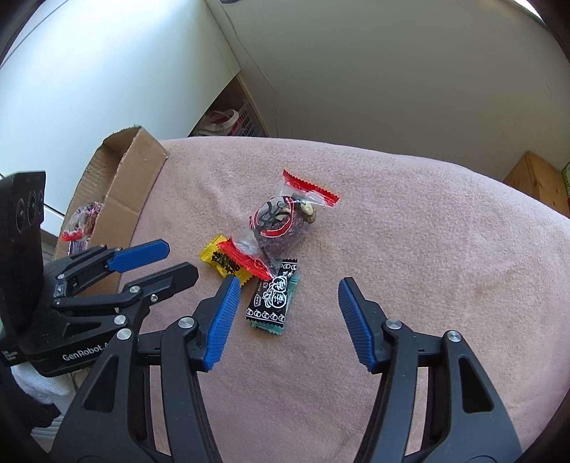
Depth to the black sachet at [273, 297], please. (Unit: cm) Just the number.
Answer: 15.0
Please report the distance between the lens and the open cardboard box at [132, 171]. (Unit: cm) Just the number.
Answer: 21.5
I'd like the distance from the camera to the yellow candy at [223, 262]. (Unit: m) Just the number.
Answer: 0.178
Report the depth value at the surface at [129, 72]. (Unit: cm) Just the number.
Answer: 27.4
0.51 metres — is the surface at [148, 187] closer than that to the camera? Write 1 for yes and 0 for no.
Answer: 1
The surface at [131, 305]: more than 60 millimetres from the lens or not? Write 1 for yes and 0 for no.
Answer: 1
